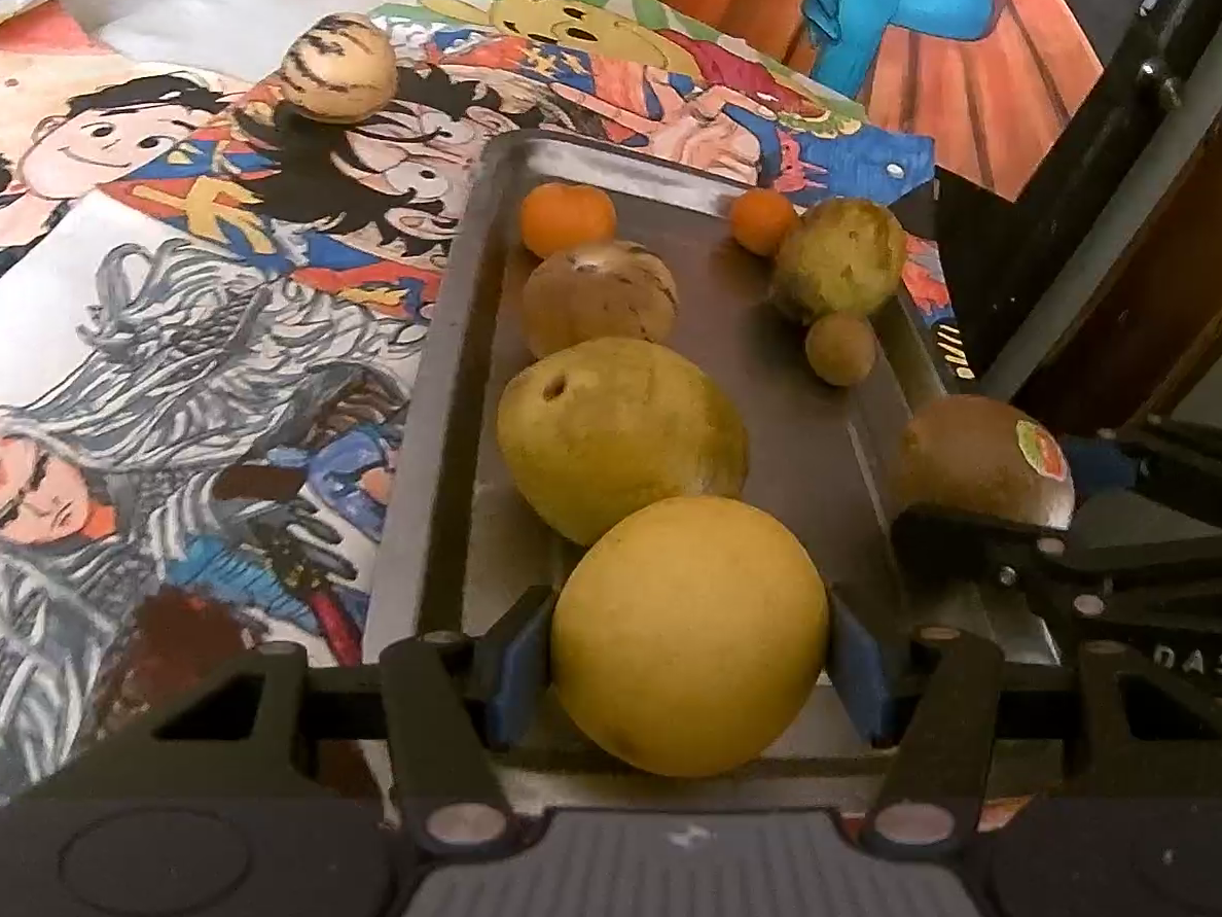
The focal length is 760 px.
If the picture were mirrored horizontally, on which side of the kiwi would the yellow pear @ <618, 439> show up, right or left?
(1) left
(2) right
(2)
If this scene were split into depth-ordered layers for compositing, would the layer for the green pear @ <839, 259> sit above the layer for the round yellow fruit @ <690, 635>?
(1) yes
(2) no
(2)
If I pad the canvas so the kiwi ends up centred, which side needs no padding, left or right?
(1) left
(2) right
(1)
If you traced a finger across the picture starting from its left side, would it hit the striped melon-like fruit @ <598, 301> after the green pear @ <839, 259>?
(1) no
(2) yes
(1)
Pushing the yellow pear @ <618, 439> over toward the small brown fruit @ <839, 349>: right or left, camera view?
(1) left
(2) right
(2)
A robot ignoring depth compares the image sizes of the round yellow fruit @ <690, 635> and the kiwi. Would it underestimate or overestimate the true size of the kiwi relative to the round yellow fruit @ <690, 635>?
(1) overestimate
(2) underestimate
(2)
